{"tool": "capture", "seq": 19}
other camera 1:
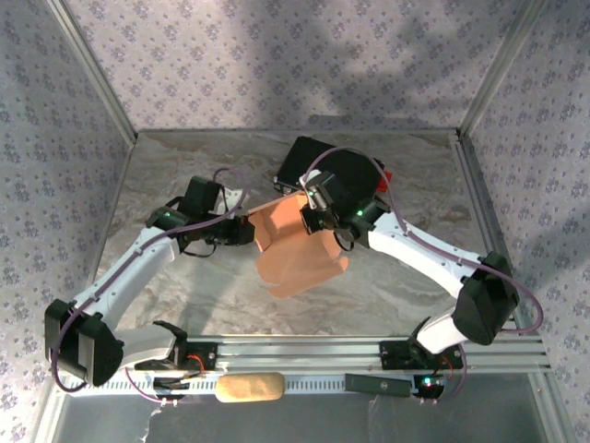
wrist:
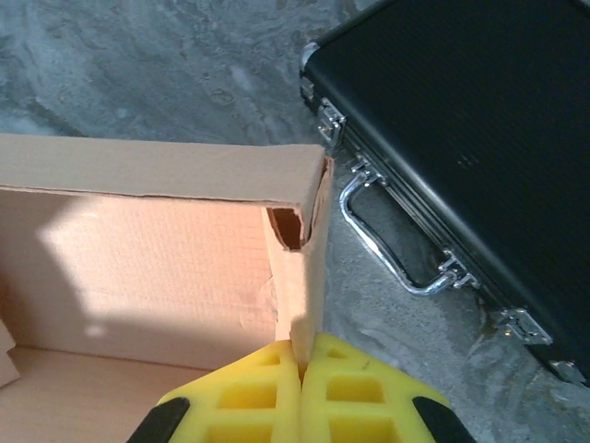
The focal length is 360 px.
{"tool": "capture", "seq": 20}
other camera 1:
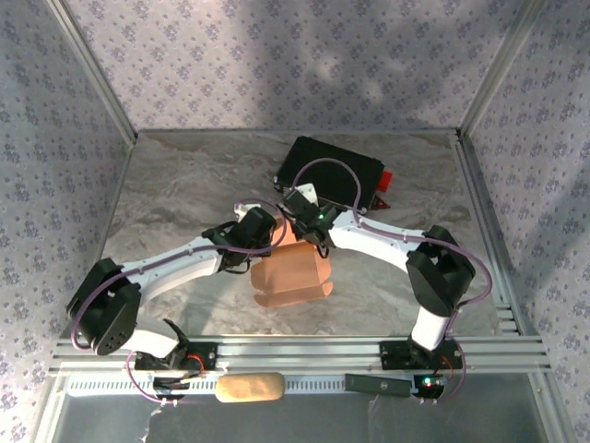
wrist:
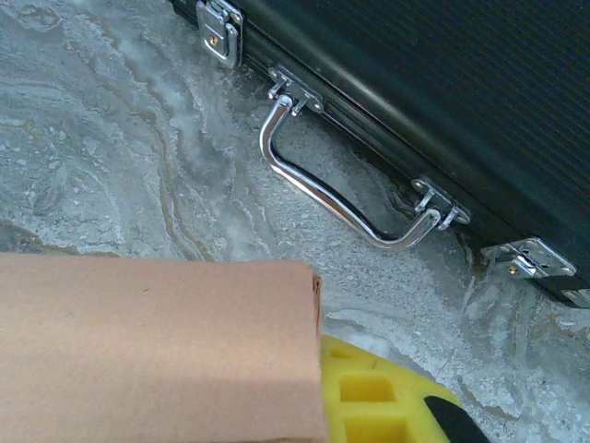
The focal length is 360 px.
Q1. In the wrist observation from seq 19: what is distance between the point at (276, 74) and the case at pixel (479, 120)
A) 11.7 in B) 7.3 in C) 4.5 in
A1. B) 7.3 in

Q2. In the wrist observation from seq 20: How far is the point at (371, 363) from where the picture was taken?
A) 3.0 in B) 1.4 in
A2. A) 3.0 in

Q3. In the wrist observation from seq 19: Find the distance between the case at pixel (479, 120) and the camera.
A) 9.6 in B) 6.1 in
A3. A) 9.6 in

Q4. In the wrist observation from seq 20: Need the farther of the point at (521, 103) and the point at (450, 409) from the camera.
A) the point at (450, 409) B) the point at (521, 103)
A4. B) the point at (521, 103)

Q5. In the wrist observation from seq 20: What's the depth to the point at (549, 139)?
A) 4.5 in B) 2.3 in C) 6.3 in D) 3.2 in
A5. C) 6.3 in

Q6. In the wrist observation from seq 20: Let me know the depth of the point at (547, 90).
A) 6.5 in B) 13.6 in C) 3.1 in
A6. A) 6.5 in

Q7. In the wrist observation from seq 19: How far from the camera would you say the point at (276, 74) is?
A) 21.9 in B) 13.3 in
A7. B) 13.3 in

